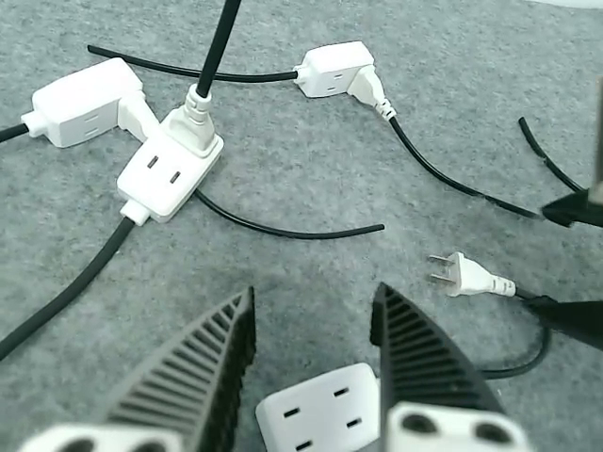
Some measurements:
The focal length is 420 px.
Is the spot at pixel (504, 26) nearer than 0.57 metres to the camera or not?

yep

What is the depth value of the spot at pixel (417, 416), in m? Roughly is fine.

approx. 0.08 metres

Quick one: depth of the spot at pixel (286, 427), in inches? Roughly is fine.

approx. 6 inches

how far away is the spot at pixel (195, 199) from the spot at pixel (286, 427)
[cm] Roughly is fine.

approx. 12 centimetres

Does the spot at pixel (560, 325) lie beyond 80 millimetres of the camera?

yep

